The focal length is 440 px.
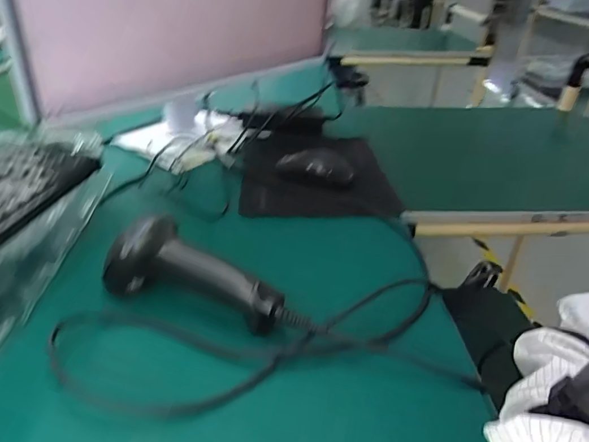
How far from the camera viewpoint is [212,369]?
345 mm

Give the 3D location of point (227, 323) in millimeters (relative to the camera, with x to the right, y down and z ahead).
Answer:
(-58, 88, 381)

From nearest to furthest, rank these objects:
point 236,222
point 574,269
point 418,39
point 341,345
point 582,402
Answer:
point 582,402 < point 341,345 < point 236,222 < point 574,269 < point 418,39

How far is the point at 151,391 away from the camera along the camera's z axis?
0.321m

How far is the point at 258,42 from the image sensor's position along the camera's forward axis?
1152 millimetres

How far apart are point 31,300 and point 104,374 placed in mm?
118

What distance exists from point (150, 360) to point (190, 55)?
96.4 centimetres

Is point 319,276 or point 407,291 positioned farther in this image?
point 319,276

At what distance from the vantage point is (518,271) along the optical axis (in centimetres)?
150.3

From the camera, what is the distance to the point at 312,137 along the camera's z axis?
76.9 cm

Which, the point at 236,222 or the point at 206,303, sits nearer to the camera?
the point at 206,303

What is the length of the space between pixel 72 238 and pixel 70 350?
198mm

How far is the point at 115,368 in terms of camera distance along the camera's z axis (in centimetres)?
32.6

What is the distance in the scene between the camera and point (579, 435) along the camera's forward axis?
0.785 ft

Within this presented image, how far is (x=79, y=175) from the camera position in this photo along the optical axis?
1.513 feet

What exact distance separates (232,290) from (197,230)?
0.617 ft

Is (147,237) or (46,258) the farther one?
(46,258)

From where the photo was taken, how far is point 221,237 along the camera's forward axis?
21.46 inches

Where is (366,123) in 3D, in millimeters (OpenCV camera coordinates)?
(174, -238, 1081)

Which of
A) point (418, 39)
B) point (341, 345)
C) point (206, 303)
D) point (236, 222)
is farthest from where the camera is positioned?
point (418, 39)

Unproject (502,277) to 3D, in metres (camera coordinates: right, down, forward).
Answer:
(0.711, 0.194, 1.515)

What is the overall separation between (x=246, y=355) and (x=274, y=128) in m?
0.466

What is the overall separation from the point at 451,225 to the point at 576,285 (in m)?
1.125
